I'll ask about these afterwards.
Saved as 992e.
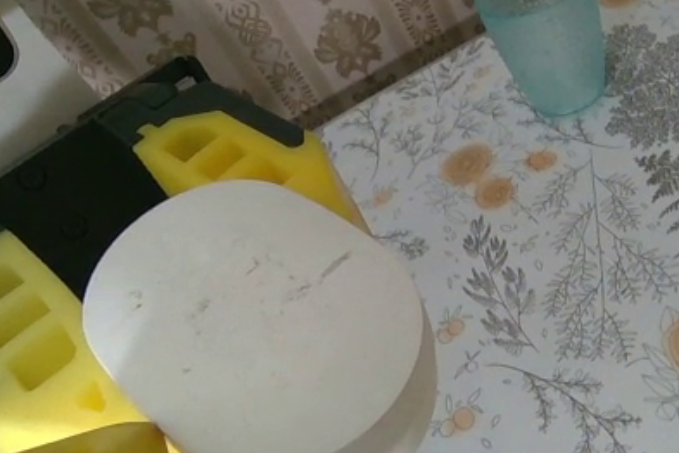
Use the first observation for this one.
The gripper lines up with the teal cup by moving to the right.
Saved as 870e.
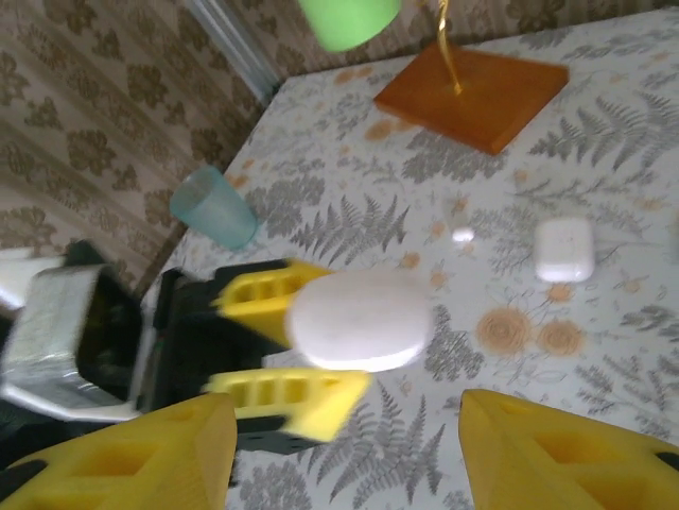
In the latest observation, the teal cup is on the left.
